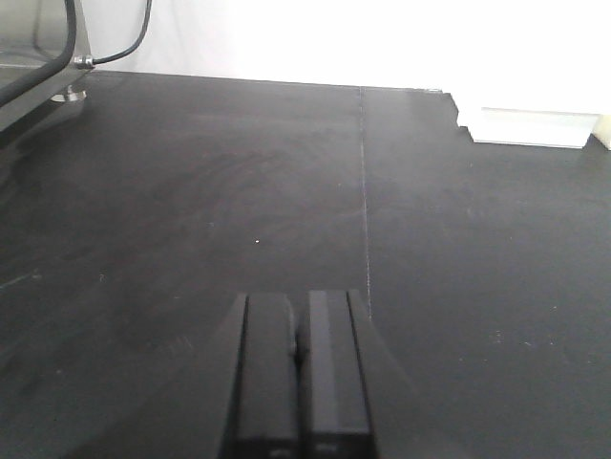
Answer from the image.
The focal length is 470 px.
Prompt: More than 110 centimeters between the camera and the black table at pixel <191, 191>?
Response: No.

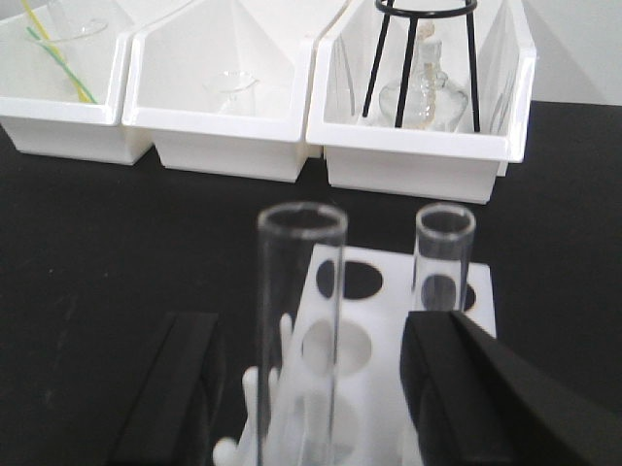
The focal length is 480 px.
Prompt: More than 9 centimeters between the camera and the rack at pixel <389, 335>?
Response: Yes.

